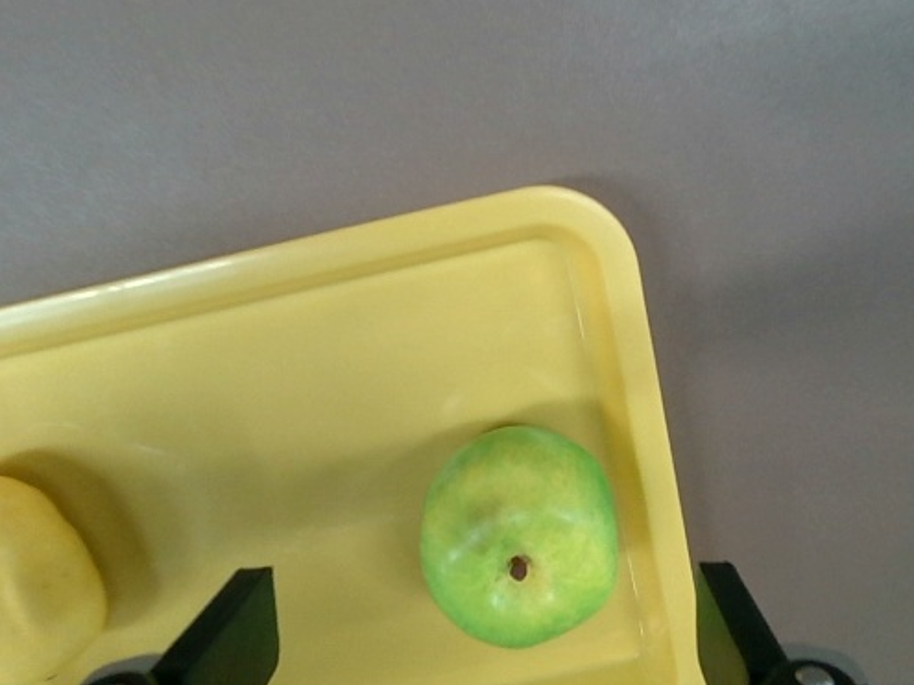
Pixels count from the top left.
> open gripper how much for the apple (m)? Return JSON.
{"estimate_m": 0.072}
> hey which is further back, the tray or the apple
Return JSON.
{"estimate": "tray"}
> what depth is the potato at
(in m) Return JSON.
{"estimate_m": 0.270}
